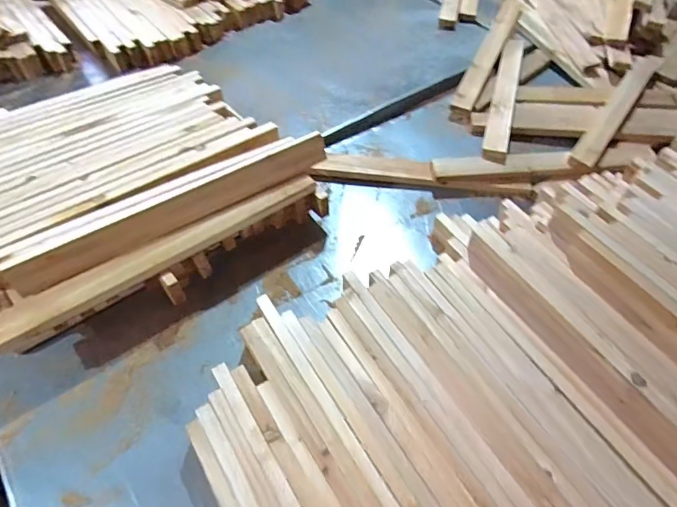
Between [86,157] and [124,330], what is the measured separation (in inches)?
11.77

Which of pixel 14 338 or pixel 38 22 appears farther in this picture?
pixel 38 22

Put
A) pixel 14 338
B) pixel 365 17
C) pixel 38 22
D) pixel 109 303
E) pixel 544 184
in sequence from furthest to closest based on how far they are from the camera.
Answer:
pixel 365 17 > pixel 38 22 > pixel 544 184 > pixel 109 303 > pixel 14 338

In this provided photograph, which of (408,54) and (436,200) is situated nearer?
(436,200)

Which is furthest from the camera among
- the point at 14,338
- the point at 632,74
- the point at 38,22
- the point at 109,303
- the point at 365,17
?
the point at 365,17

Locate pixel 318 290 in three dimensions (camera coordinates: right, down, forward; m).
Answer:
(-0.031, 0.062, 0.740)

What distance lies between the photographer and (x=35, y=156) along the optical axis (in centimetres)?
76.8

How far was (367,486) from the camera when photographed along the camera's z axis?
516mm

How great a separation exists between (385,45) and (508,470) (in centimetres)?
110.9

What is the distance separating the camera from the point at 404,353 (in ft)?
2.019

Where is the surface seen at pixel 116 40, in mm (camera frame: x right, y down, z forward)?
(-522, -507, 1100)

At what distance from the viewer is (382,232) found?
0.810 metres

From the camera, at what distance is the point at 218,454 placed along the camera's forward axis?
54.0 centimetres

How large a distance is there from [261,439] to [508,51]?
42.40 inches

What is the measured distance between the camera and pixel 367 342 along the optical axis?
2.066 feet

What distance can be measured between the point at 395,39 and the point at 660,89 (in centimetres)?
69.6

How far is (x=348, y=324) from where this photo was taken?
0.651m

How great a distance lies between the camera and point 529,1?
1.242 metres

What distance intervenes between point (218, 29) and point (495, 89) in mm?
732

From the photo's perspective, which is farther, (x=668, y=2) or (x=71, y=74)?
(x=668, y=2)

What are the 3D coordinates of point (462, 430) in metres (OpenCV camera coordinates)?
(0.160, 0.227, 0.549)

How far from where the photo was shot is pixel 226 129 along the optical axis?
0.807 meters

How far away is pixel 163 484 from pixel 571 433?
52.0 centimetres
